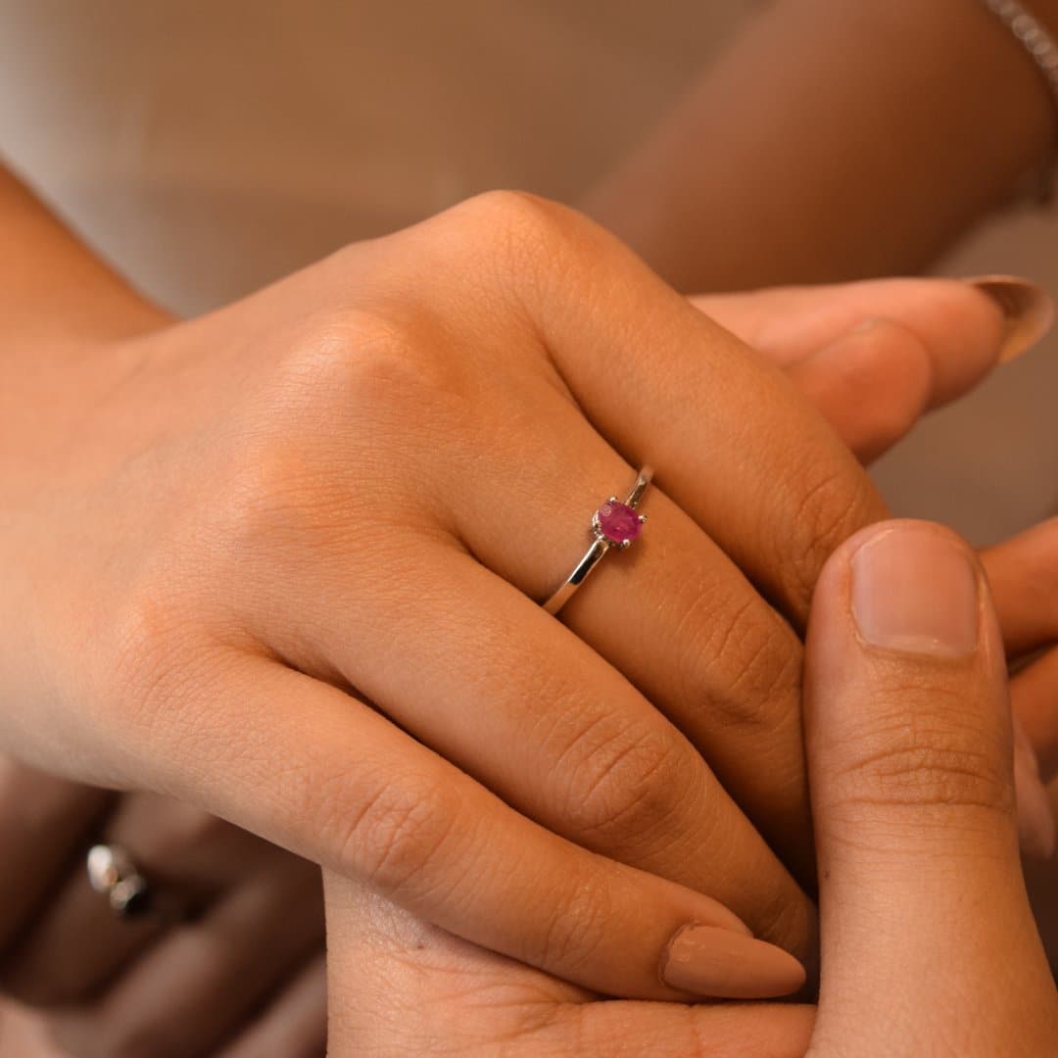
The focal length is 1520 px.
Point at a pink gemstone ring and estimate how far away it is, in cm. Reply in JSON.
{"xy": [606, 537], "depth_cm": 14.6}
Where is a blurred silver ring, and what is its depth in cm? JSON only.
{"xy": [118, 881], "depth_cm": 18.4}
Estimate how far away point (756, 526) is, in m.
0.155
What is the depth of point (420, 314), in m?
0.151
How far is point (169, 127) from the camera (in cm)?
24.7
